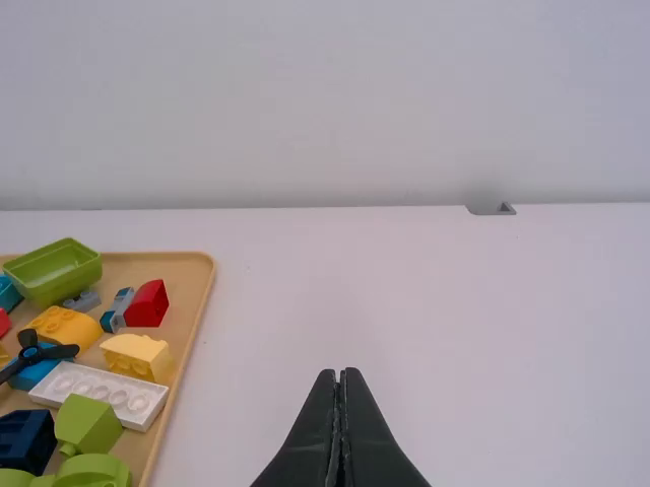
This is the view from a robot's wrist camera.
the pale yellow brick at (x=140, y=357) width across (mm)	32
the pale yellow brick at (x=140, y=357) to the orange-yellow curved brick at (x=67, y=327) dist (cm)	9.3
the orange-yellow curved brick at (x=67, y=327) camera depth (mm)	334
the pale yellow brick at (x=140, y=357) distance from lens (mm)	294
